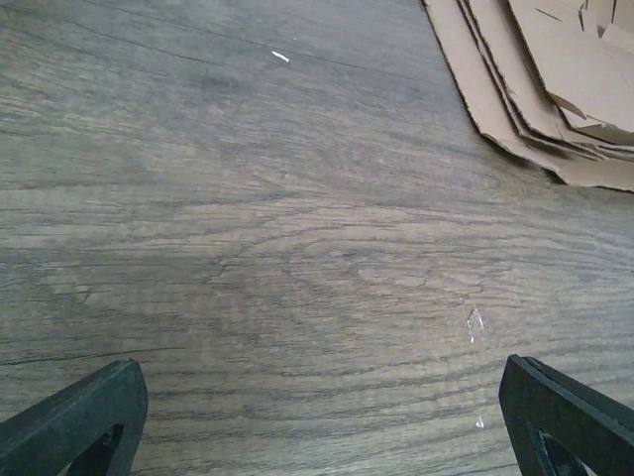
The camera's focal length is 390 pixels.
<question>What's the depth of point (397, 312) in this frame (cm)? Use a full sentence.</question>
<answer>Point (397, 312) lies at roughly 22.6cm from the camera.</answer>
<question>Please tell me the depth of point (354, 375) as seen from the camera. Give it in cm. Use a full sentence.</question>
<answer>From the lens, point (354, 375) is about 19.9cm away.</answer>
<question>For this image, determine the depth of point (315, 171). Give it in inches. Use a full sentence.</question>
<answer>Point (315, 171) has a depth from the camera of 10.0in.</answer>
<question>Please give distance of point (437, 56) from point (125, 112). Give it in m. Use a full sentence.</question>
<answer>Point (437, 56) and point (125, 112) are 0.297m apart.</answer>
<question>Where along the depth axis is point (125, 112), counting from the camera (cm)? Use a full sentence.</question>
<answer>From where the picture was taken, point (125, 112) is about 22.1cm away.</answer>
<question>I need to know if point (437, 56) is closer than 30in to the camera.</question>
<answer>yes</answer>
